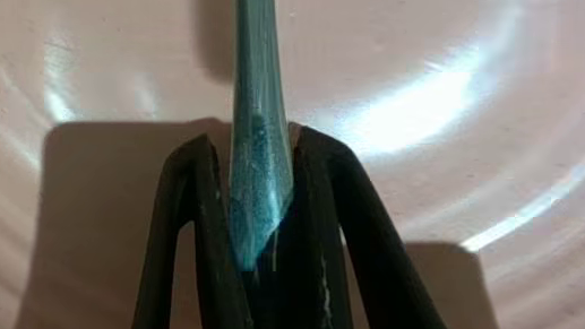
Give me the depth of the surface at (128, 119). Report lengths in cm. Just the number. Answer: 12.5
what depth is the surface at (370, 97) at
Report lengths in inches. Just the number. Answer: 5.1
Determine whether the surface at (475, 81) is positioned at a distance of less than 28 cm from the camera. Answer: Yes
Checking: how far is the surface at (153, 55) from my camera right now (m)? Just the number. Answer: 0.125
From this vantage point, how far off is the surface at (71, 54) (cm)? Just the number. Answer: 12.3
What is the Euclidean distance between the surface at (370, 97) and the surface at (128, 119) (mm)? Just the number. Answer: 42
